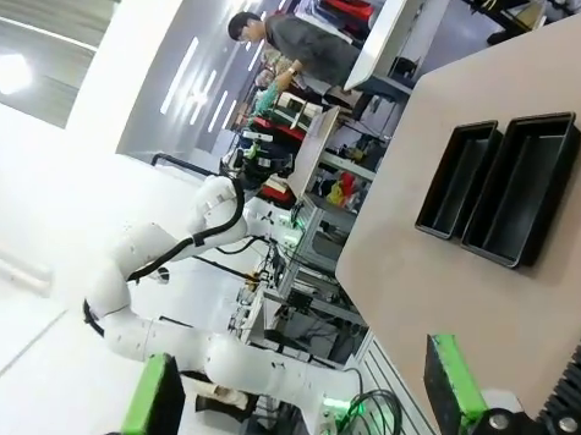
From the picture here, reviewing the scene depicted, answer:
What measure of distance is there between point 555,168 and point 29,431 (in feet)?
11.358

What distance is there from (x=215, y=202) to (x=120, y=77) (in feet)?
12.017

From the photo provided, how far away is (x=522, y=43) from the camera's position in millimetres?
633

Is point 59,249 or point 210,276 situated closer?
point 210,276

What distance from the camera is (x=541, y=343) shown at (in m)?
0.372

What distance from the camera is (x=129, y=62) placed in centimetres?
416.8

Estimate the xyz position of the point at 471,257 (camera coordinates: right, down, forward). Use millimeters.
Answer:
(246, 53, 567)

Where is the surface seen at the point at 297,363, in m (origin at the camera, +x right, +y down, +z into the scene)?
(0.015, 0.350, 1.025)

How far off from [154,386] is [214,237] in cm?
109.2

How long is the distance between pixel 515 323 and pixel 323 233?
2.591 m

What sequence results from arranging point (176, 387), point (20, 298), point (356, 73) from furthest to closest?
point (20, 298)
point (356, 73)
point (176, 387)

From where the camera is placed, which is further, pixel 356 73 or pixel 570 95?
pixel 356 73

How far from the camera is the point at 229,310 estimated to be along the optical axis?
2825 mm

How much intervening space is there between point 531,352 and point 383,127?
4.585m

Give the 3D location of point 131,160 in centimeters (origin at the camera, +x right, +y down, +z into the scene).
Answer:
(-161.8, -58.4, 429.5)

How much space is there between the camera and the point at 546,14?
6.048ft

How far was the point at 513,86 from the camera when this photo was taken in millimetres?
624

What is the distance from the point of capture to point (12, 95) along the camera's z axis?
404.3 centimetres

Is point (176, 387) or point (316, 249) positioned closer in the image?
point (176, 387)

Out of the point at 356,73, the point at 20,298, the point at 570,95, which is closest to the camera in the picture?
the point at 570,95

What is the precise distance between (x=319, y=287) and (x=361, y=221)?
184.7 cm

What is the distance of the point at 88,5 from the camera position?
4004 mm

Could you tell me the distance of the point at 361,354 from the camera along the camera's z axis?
1.124 metres
